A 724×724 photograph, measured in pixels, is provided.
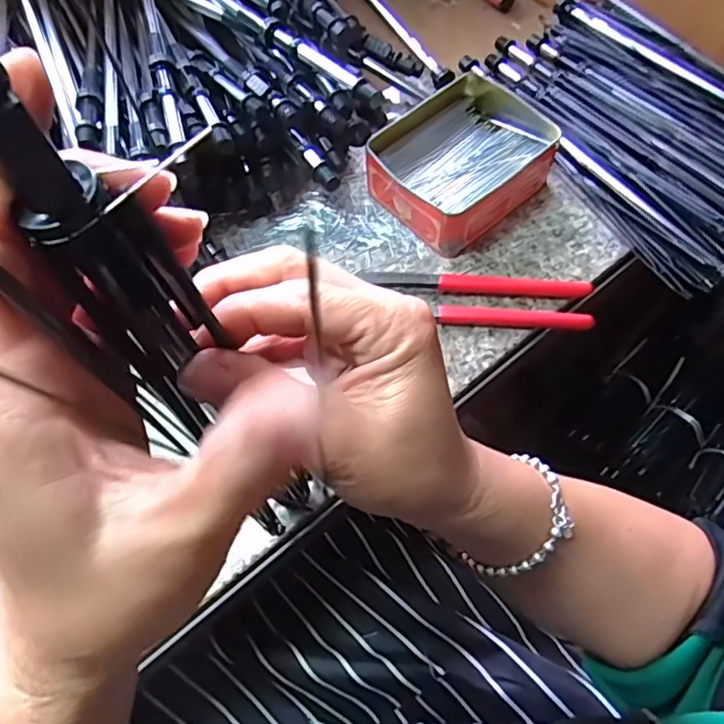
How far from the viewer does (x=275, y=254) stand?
7.89 inches

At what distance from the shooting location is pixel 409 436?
0.19m

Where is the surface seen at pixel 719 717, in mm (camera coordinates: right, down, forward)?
(155, 154, 250)

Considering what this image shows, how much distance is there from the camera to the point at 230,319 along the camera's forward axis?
0.583 ft

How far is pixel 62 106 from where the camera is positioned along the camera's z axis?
43.7cm

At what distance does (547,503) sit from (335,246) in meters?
0.27

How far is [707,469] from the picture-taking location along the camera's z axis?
3.097ft

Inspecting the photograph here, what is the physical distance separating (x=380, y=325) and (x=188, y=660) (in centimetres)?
39.1

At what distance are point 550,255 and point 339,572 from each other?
0.30 meters

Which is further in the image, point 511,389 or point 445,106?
point 511,389

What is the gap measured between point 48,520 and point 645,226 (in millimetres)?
430

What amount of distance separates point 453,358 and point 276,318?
237mm

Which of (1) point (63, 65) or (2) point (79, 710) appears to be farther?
(1) point (63, 65)

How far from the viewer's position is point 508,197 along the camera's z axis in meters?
0.43

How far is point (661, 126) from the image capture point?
464 mm

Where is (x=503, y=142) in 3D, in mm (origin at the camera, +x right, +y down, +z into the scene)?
(111, -173, 454)

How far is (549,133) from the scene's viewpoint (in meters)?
0.43

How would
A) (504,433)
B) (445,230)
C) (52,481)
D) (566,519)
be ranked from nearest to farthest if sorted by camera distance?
(52,481) → (566,519) → (445,230) → (504,433)

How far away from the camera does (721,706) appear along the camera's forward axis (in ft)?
0.84

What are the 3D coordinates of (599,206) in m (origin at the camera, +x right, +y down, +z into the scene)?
(0.184, -0.120, 0.446)

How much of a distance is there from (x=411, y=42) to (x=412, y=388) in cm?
44.8

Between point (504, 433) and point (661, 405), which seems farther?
point (504, 433)

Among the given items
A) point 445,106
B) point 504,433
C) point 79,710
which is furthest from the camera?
point 504,433
